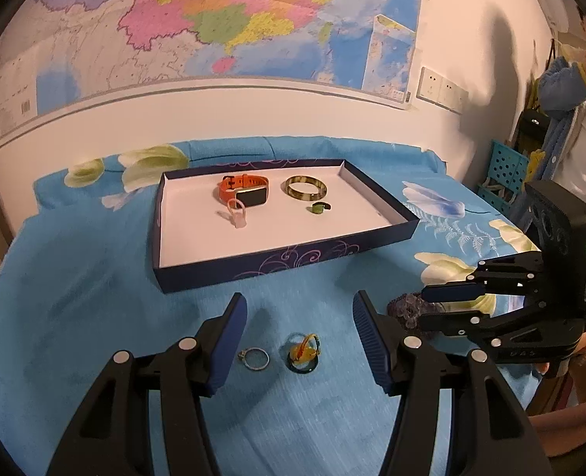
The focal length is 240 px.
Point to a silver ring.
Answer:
[253, 358]

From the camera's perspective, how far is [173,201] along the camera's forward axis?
0.934 feet

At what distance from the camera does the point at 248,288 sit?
202 mm

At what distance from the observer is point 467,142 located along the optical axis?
2.090 feet

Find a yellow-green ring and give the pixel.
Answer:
[304, 354]

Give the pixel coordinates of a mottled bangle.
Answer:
(307, 187)

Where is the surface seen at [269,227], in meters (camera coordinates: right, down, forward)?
(-0.027, -0.012, 0.270)

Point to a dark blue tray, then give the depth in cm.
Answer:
[281, 257], 21.0 cm

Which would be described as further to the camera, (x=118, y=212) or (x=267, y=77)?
(x=267, y=77)

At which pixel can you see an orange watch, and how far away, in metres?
[245, 189], 0.278 metres

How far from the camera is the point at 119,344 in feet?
0.441

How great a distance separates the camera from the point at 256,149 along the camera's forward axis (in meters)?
0.391

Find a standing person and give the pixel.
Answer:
(573, 114)

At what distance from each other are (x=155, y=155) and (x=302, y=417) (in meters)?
0.397

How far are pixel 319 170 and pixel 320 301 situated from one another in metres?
0.251

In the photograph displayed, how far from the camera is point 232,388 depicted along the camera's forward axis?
0.434 ft

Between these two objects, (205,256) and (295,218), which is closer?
(205,256)

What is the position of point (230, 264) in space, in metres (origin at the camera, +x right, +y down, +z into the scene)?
(-0.051, 0.022, 0.191)

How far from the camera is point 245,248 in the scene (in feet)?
0.783

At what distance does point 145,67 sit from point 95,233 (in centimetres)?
25.9

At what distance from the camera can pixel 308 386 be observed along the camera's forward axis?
0.141m

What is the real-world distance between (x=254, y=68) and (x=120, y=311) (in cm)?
38.7

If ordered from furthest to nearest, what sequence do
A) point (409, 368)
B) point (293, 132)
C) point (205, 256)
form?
point (293, 132)
point (205, 256)
point (409, 368)
